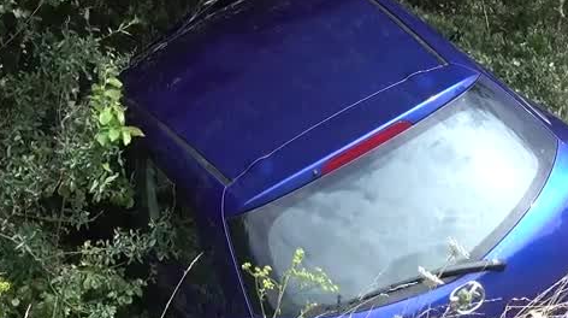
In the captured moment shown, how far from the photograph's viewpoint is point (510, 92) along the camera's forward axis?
3802 millimetres

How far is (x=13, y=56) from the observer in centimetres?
446

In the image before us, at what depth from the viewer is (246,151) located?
3.56m

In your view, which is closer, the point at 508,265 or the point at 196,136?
the point at 508,265

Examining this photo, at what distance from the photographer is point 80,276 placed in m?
3.70

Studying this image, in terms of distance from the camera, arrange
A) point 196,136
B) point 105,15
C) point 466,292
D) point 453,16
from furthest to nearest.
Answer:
point 453,16 → point 105,15 → point 196,136 → point 466,292

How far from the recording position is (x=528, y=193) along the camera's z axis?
10.8 ft

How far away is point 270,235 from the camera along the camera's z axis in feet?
10.7

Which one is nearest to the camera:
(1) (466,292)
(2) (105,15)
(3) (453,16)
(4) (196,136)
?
(1) (466,292)

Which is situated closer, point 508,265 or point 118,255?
point 508,265

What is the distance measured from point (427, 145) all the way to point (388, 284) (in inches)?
23.8

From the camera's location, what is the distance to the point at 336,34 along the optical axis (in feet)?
13.7

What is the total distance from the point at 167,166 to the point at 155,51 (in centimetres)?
115

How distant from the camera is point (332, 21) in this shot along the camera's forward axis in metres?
4.29

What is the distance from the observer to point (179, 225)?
3.66 metres

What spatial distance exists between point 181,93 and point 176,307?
3.33ft

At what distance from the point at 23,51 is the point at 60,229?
1.02 meters

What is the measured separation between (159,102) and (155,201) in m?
0.50

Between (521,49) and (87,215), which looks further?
(521,49)

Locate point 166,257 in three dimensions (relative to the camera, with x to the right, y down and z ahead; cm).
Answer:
(-49, 41, 371)

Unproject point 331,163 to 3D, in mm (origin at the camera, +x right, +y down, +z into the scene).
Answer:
(180, 16, 3265)

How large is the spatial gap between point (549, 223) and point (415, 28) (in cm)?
136

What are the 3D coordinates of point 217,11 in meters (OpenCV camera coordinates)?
(-0.39, -0.87, 5.10)
